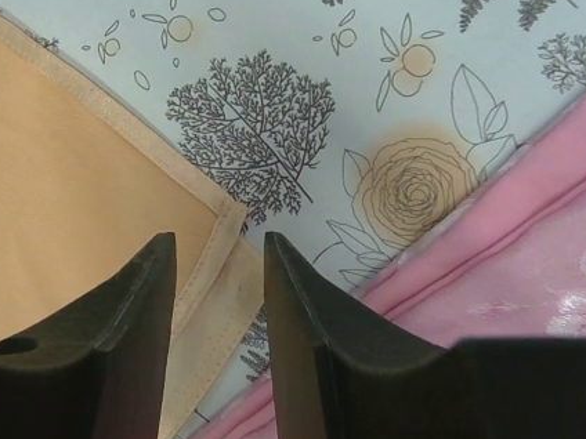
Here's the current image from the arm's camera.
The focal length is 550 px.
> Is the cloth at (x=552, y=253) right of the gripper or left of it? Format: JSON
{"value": "right"}
